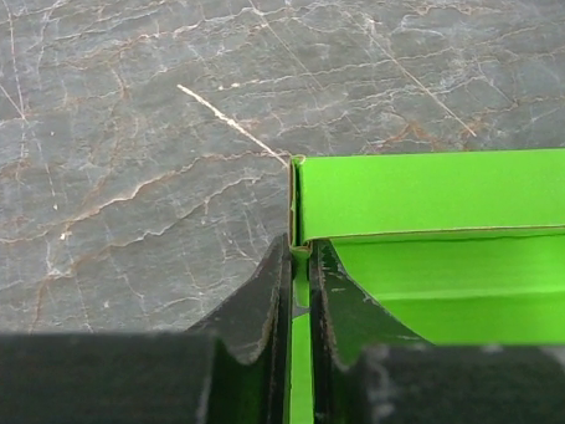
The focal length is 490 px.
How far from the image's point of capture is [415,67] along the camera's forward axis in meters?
0.235

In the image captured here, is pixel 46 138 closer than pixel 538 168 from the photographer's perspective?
No

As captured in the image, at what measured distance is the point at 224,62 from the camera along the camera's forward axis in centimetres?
24.0

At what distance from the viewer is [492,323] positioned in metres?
0.180

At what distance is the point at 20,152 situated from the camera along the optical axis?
230mm

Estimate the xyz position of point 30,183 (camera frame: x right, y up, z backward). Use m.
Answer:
(-0.114, 0.013, -0.225)

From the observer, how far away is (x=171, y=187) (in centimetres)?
22.1

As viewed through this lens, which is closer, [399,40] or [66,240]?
[66,240]

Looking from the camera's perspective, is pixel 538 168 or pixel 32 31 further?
pixel 32 31

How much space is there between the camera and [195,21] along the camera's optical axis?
0.817 feet

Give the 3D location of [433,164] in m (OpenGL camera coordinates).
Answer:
(0.038, 0.012, -0.121)

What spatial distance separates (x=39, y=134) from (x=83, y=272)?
0.237 feet

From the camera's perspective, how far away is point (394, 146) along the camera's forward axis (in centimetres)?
22.2

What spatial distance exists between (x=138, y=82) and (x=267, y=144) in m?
0.073

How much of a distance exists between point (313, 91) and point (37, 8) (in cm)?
15.4

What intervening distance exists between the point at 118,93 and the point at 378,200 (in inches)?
6.58

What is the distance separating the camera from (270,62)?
0.239 m

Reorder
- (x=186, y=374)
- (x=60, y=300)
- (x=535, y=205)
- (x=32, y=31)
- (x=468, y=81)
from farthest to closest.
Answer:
(x=32, y=31) → (x=468, y=81) → (x=60, y=300) → (x=535, y=205) → (x=186, y=374)

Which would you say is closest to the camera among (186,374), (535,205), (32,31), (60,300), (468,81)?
(186,374)

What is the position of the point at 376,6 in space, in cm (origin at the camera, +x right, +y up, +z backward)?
(4.9, 10.7, -24.7)

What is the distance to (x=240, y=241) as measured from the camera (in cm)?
21.2

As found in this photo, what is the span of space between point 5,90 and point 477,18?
240 mm

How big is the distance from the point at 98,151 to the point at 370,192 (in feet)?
0.508
